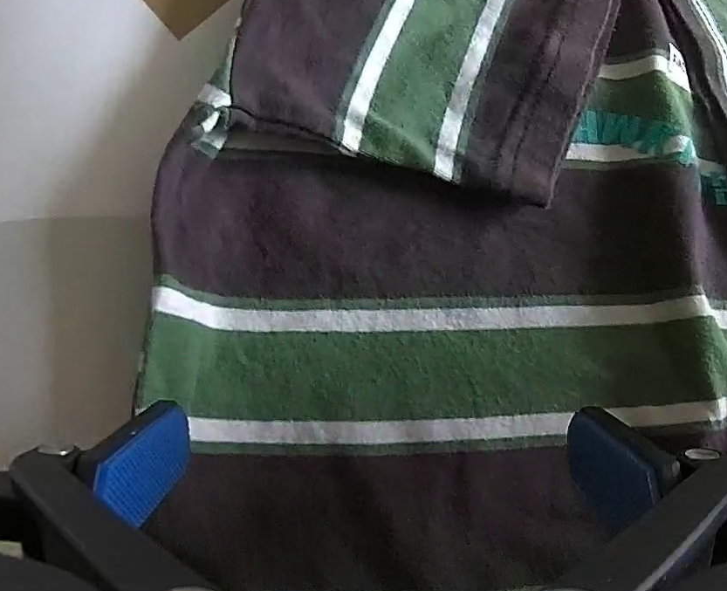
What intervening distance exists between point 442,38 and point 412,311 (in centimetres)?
8.9

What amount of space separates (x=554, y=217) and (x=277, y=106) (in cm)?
9.0

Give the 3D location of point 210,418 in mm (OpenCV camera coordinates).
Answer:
(-41, 33, 170)

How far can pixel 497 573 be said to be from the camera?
0.552 feet

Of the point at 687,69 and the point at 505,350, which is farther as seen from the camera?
the point at 687,69

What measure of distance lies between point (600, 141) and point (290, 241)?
0.351 ft

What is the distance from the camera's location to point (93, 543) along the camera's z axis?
0.070m

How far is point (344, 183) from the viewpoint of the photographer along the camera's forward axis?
0.623 feet

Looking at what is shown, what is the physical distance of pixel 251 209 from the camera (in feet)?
0.610

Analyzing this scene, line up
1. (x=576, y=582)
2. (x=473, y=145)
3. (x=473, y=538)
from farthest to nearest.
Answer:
(x=473, y=145), (x=473, y=538), (x=576, y=582)

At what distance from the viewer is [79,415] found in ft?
0.567

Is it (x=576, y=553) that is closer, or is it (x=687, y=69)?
(x=576, y=553)

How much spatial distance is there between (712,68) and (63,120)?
23.1 cm

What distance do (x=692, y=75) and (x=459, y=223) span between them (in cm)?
11.1

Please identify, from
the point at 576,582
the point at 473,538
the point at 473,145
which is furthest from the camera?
the point at 473,145

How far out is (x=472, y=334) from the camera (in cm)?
18.5

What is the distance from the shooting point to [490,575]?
168 mm

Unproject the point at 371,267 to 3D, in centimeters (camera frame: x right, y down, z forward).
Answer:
(0.2, -0.8, 18.7)

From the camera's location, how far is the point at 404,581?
16.8 centimetres

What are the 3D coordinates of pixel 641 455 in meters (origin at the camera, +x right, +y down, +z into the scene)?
(0.050, 0.030, 0.109)

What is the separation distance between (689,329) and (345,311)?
0.105 m

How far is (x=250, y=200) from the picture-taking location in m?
0.186

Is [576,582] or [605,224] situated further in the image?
[605,224]
